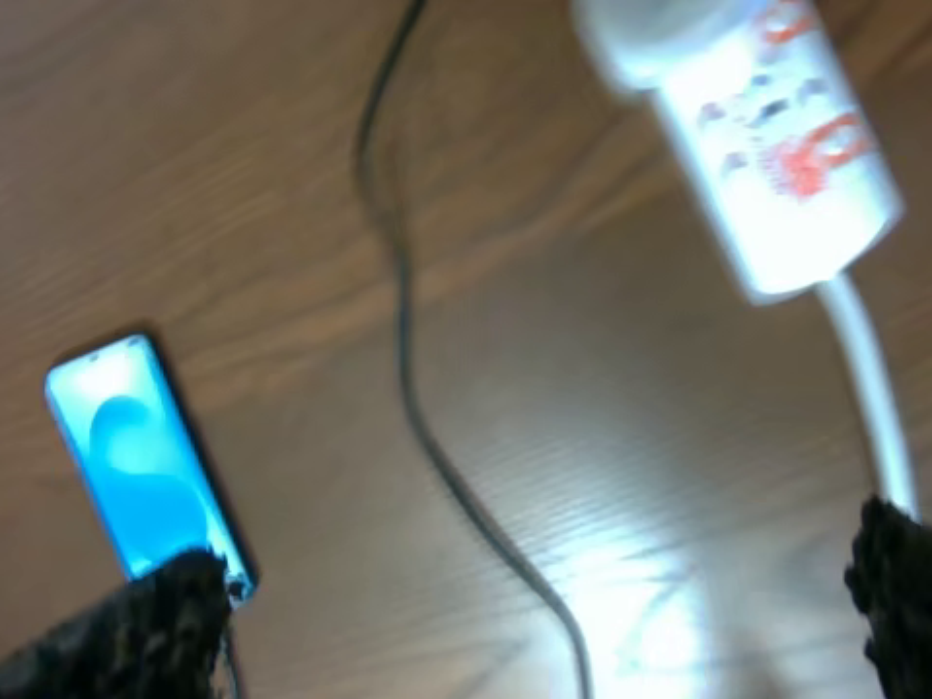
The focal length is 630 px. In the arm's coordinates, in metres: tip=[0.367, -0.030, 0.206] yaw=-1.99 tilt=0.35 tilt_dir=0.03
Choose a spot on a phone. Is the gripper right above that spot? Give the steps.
Phone: pixel (125, 431)
Spot straight below the gripper: (584, 370)
Error right in the picture ≈ -0.250 m
Error up in the picture ≈ -0.040 m
Picture right, in the arm's axes = (cos(yaw), sin(yaw)) = (cos(-1.99), sin(-1.99)) = (-0.407, -0.913)
Picture up, in the arm's axes = (-sin(yaw), cos(yaw)) = (0.913, -0.407)
Move = error right * picture right + error up * picture up = -0.250 * (-0.407, -0.913) + (-0.040) * (0.913, -0.407) = (0.065, 0.245) m
Goal = tip + move = (0.367, -0.030) + (0.065, 0.245) = (0.432, 0.215) m
Length of the move = sqrt(0.065^2 + 0.245^2) = 0.253 m
Lined up (within 0.02 m)? 0.253 >= 0.02, so no
